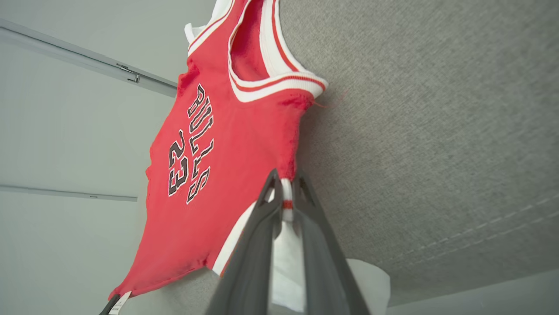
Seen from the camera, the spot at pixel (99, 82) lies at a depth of 0.674m.
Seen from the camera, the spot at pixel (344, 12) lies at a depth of 0.139m.
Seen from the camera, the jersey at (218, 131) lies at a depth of 0.222m.
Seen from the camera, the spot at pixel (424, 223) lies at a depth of 0.112m.
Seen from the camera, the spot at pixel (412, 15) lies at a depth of 0.109m.
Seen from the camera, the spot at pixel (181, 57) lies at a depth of 0.697m.
